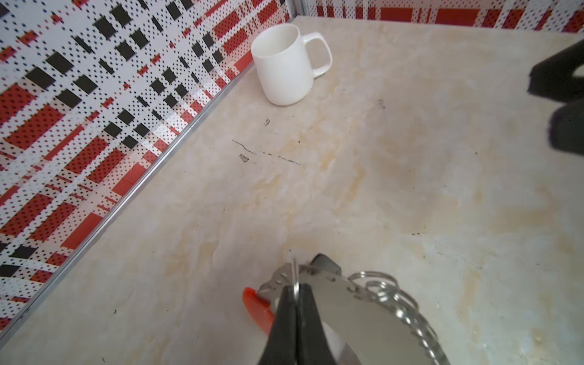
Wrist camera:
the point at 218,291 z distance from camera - 253 millimetres
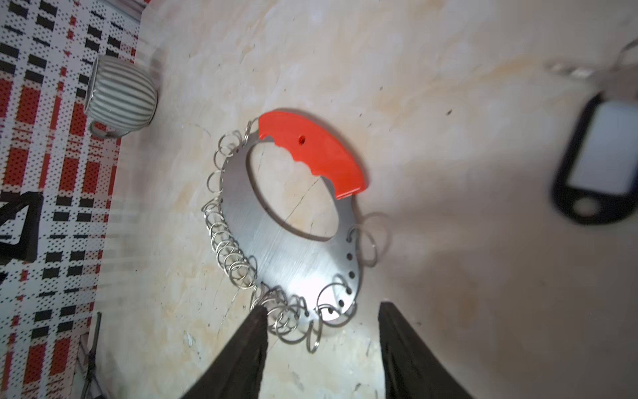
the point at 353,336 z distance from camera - 129 millimetres
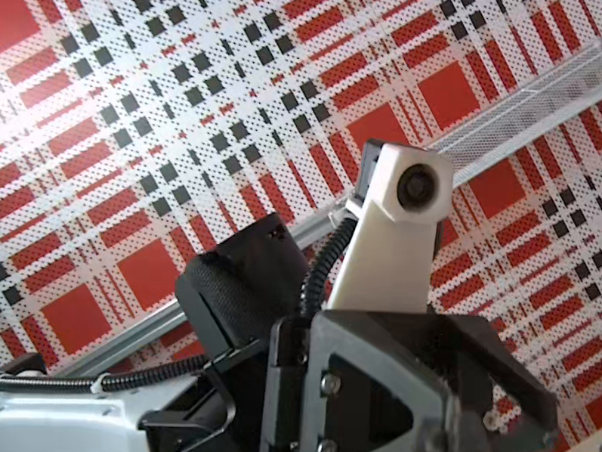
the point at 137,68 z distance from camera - 774 millimetres
